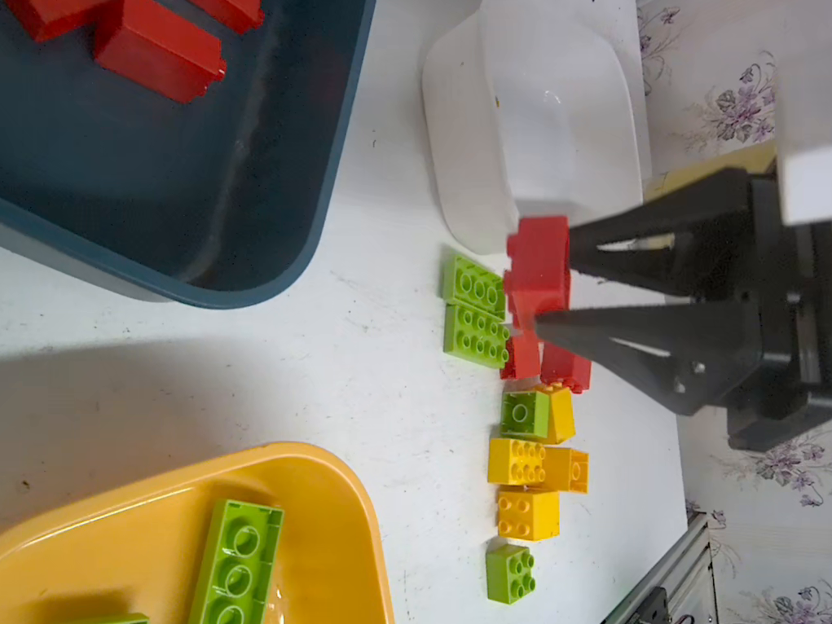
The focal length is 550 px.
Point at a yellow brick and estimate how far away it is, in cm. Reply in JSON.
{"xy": [529, 508], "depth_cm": 40.9}
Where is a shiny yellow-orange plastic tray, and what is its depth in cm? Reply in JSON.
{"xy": [99, 559], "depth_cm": 21.6}
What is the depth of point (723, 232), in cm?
21.6
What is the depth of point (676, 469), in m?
0.737
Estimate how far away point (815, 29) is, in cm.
67.8
